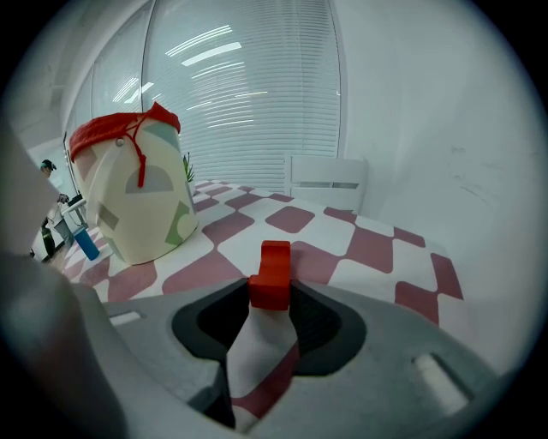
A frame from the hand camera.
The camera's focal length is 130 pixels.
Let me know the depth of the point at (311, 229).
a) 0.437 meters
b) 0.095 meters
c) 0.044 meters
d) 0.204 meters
d) 0.204 meters
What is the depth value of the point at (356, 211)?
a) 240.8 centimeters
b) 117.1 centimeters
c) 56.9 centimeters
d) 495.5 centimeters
c) 56.9 centimeters
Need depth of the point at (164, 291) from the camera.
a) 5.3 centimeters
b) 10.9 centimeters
b) 10.9 centimeters
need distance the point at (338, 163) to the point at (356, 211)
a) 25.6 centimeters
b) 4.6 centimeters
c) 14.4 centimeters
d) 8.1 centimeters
a) 25.6 centimeters
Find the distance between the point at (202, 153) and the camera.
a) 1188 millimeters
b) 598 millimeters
b) 598 millimeters
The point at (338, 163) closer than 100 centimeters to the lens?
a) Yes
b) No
a) Yes
